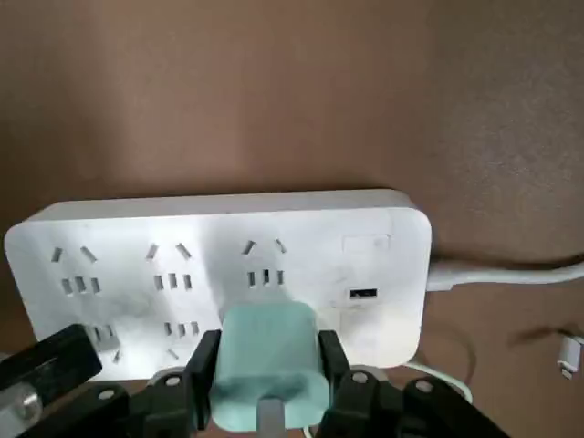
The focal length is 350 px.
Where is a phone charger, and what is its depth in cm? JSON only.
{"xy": [269, 351], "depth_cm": 13.0}
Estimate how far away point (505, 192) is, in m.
0.18
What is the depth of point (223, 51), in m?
0.15
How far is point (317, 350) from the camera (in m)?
0.13
